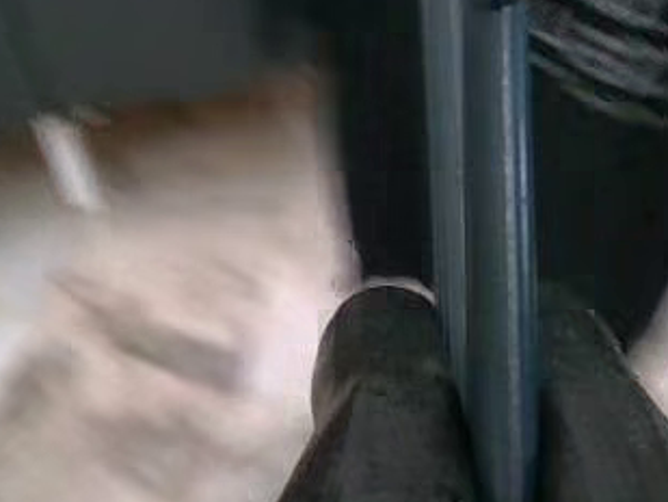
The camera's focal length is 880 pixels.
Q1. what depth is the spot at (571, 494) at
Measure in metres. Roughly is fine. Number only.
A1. 0.06

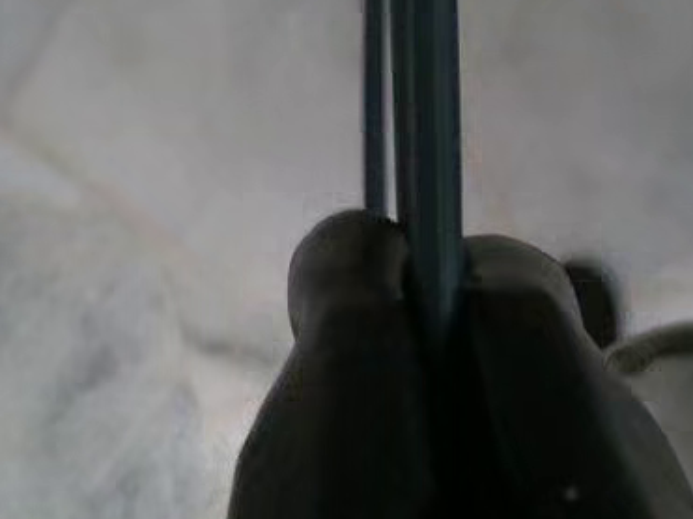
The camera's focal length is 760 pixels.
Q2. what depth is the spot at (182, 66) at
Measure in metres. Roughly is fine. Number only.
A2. 0.64

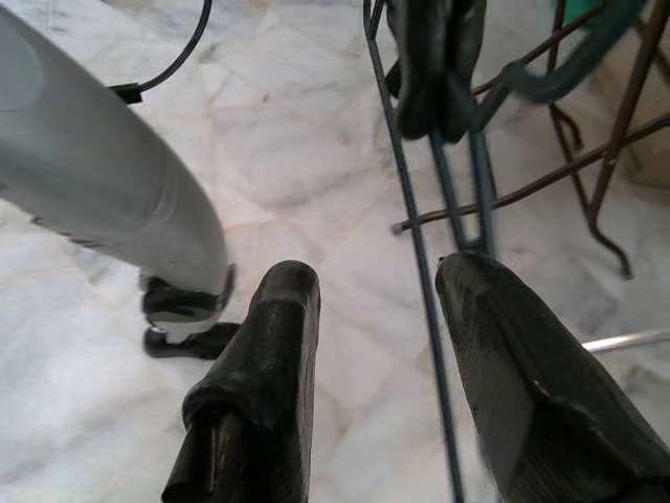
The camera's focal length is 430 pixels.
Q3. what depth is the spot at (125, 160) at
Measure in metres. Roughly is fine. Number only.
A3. 0.25

